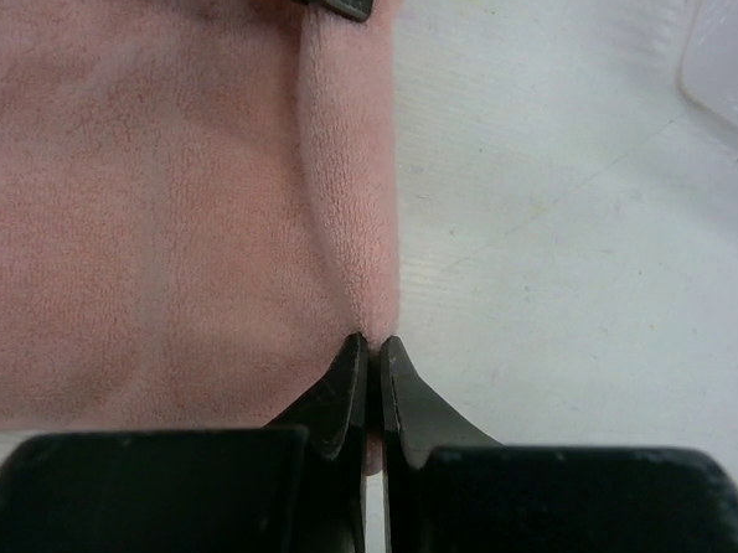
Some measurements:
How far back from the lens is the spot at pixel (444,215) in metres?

The estimated depth of the spot at pixel (444,215) from the camera is 0.221 meters.

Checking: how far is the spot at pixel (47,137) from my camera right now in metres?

The distance between the lens and the spot at pixel (47,137) is 0.183 meters.

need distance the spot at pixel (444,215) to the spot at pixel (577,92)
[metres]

The straight-line distance between the spot at pixel (444,215) and the spot at pixel (577,92) is 0.100 meters.

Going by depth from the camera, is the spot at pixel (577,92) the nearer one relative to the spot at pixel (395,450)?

No

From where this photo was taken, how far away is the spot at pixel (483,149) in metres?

In camera coordinates, the spot at pixel (483,149) has a depth of 0.229 meters.

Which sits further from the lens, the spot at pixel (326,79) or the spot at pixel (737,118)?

In this photo, of the spot at pixel (737,118) and the spot at pixel (326,79), the more distant one is the spot at pixel (737,118).

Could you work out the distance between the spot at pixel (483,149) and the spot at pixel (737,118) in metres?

Straight-line distance, the spot at pixel (483,149) to the spot at pixel (737,118): 0.145 meters.

